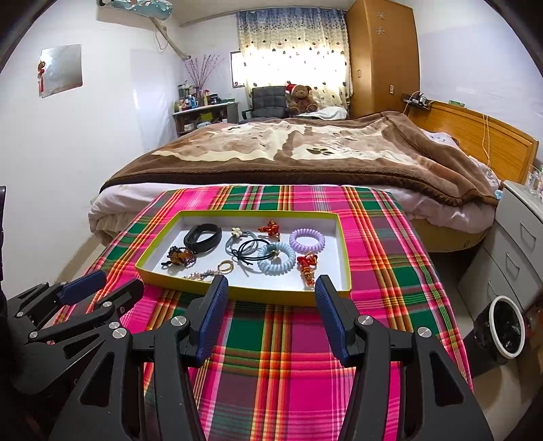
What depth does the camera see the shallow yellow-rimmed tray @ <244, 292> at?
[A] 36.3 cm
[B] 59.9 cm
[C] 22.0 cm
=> [C] 22.0 cm
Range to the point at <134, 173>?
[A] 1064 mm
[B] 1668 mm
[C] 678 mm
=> [C] 678 mm
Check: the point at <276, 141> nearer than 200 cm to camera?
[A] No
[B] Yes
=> [B] Yes
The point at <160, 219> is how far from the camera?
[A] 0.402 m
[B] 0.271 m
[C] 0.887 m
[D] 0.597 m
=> [A] 0.402 m
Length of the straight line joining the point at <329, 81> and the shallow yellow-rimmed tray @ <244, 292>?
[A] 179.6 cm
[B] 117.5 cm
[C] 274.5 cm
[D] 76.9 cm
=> [C] 274.5 cm
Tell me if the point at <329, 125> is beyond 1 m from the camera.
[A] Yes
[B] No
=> [A] Yes
